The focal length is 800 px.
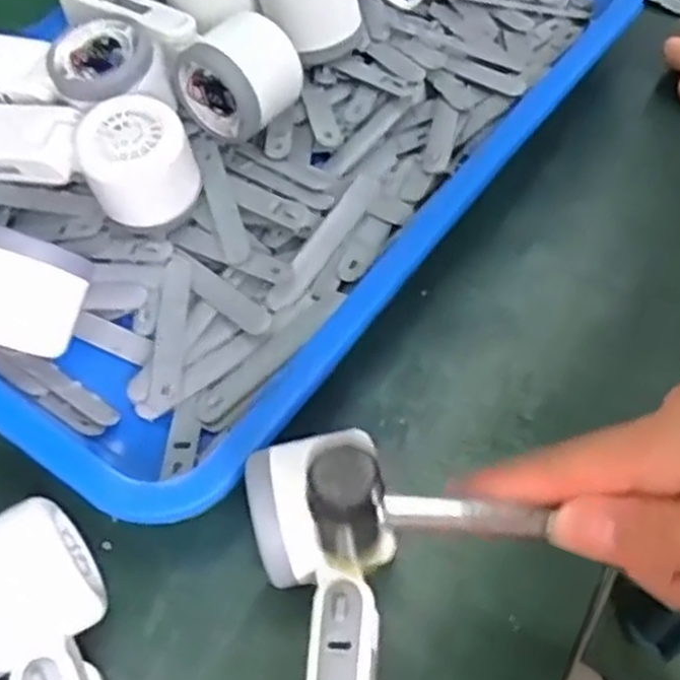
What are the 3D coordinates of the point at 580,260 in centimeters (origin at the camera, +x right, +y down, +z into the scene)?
(13.6, -4.5, 44.6)

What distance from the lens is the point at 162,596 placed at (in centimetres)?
35.6

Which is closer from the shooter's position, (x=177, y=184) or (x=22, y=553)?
(x=22, y=553)

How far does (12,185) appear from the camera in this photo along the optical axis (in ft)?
1.57

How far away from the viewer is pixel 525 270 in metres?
0.44

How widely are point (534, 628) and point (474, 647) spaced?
0.087 feet

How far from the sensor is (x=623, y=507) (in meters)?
0.23

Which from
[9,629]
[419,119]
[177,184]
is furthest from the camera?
[419,119]

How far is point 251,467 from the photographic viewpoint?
32.8 centimetres

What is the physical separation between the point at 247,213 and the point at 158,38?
0.12m

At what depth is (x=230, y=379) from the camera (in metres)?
0.40

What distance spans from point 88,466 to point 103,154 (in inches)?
6.58

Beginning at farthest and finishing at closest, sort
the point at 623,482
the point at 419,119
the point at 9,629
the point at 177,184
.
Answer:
1. the point at 419,119
2. the point at 177,184
3. the point at 9,629
4. the point at 623,482

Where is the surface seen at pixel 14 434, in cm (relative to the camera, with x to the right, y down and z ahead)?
(-14.6, 4.3, 37.1)

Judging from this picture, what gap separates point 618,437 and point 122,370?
0.892 feet

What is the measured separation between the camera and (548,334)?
0.41 meters

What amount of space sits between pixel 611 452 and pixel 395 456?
155mm

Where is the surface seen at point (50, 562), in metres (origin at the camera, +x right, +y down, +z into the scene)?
(-0.114, 0.088, 0.321)

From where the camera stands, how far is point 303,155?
488 mm

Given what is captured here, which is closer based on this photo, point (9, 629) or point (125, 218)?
point (9, 629)

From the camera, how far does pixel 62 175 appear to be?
0.45 metres

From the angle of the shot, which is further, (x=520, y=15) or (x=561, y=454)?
(x=520, y=15)

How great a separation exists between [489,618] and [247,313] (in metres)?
0.19
